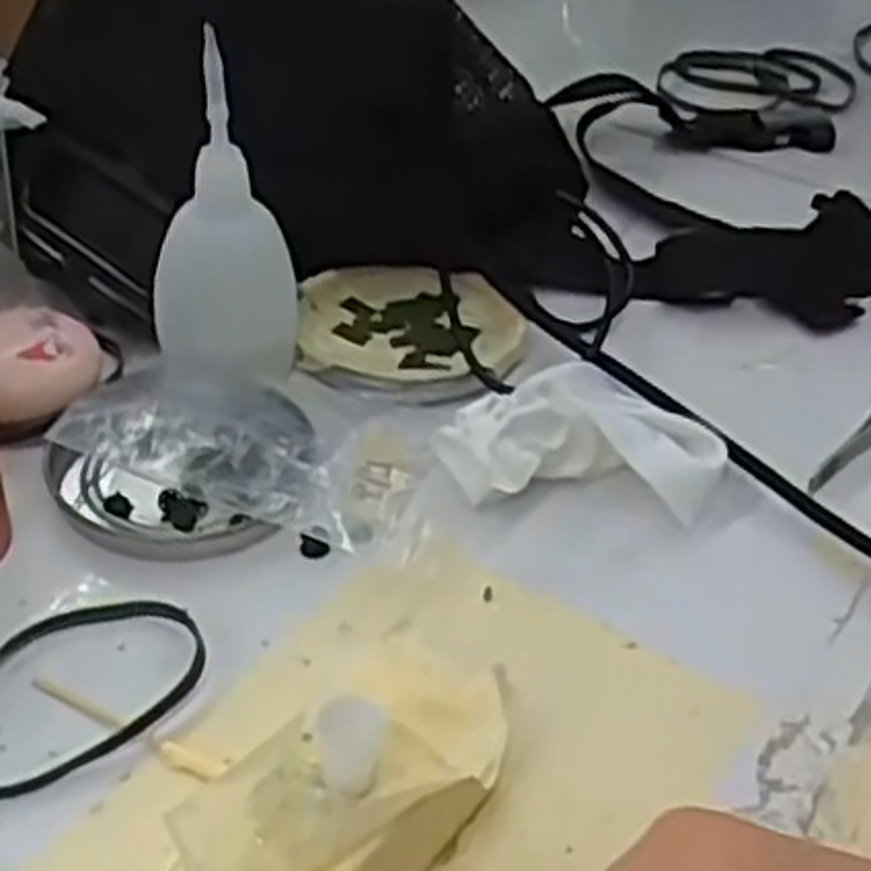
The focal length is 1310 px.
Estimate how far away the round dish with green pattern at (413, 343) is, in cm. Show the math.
Opposite edges: (297, 331), (529, 331)
True span ~ 8.1 cm
Apparent span = 529 - 297 = 232 px
Depth = focal length * true span / apparent span = 1310 * 8.1 / 232 = 45.7 cm
